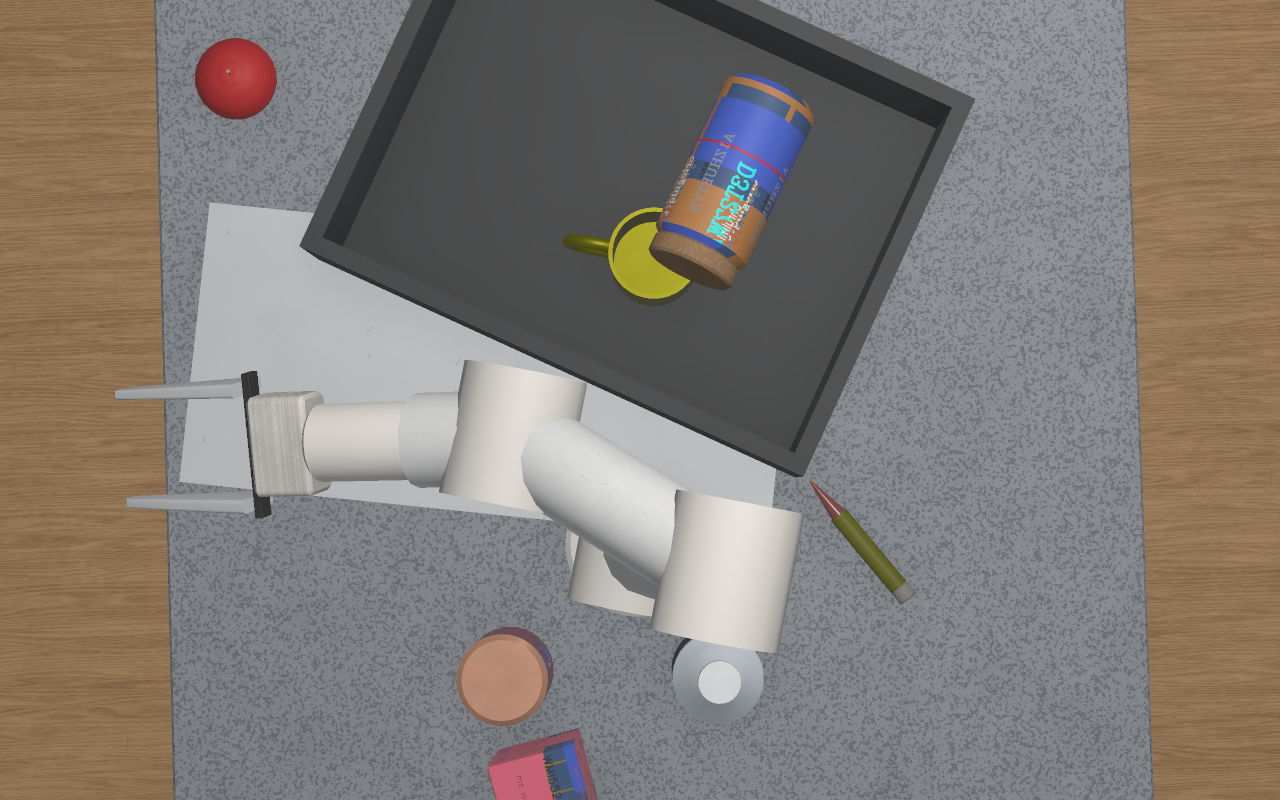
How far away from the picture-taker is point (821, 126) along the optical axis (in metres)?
2.163

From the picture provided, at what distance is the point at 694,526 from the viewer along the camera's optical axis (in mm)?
1772

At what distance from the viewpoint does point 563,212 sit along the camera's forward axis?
2161 mm

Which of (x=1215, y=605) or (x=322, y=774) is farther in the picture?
(x=1215, y=605)

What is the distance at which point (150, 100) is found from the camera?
120.75 inches

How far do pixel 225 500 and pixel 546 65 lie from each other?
444 millimetres

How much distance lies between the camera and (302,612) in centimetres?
215.6

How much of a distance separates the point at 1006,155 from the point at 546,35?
364 millimetres

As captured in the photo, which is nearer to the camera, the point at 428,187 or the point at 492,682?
the point at 492,682

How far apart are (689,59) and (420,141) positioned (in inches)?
8.46

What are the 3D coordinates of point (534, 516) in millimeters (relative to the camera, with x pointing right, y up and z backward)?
(-80, -89, -2157)

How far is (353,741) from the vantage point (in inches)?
84.75

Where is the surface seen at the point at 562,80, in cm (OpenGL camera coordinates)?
(-5.9, 24.4, -216.5)

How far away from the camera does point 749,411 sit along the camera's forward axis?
215.6 cm

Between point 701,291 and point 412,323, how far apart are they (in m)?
0.222

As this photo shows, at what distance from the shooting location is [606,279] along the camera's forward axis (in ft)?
7.085
